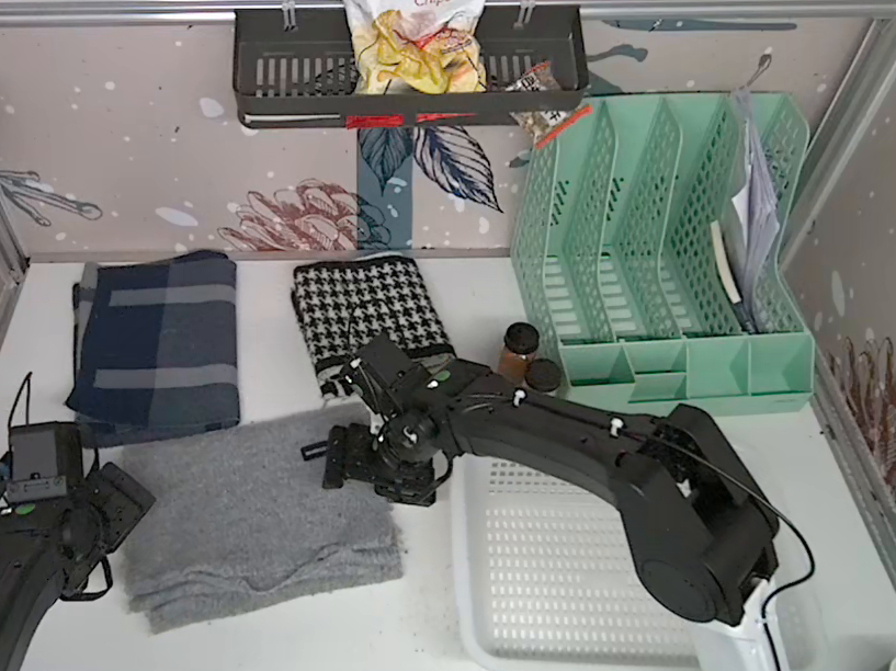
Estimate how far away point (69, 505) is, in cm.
66.3
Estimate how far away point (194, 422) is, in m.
1.04
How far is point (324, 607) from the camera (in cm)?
88.4
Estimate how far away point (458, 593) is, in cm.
79.3
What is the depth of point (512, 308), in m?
1.17
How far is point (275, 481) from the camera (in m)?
0.94
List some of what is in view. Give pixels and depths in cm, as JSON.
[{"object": "navy plaid folded scarf", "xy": [162, 330], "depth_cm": 111.8}]
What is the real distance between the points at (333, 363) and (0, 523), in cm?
50.4
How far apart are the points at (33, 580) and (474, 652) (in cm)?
41.3
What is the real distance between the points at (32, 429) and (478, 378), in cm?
39.6
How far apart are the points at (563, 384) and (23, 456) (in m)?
0.61
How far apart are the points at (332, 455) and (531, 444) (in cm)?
29.3
